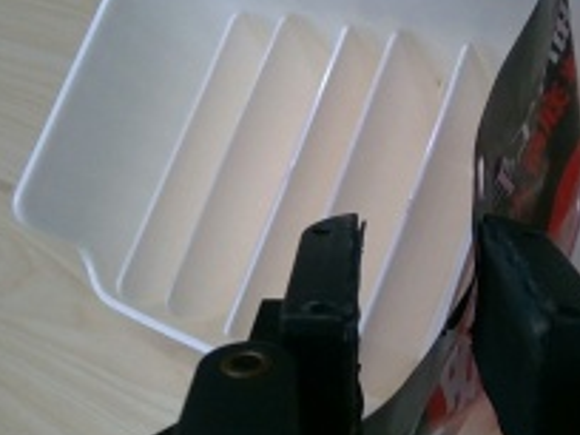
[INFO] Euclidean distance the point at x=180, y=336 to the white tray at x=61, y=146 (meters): 0.09
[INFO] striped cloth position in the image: no striped cloth in this image
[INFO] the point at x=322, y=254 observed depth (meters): 0.09
